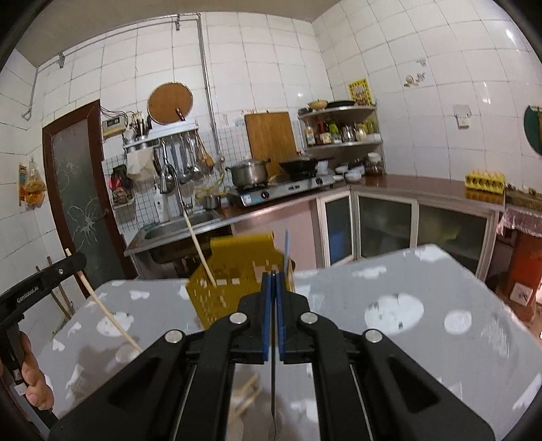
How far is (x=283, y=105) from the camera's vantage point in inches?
67.78

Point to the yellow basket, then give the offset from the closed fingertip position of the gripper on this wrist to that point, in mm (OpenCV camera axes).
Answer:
(236, 271), offset (-60, 46, 213)

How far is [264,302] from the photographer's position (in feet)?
0.30

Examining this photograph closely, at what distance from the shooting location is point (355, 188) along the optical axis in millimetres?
1408

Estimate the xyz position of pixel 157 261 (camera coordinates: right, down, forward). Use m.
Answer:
(-0.662, 0.222, 1.069)

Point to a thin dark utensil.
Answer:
(272, 389)

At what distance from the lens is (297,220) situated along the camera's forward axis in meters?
1.38

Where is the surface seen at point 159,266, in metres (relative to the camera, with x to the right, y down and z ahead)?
(-0.753, 0.290, 1.233)

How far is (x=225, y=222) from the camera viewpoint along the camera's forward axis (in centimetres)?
110.2

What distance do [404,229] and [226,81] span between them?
1.77 meters

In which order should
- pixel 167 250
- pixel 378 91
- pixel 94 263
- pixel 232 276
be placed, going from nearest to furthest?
pixel 232 276 < pixel 167 250 < pixel 94 263 < pixel 378 91

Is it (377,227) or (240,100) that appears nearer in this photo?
(377,227)

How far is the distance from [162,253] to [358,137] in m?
1.75

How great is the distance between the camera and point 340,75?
1716mm

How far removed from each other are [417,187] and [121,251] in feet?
7.18

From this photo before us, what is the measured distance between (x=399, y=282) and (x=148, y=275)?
120.4cm

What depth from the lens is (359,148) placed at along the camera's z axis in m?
1.84

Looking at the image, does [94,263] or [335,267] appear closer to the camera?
[335,267]

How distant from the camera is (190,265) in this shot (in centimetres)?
146.5
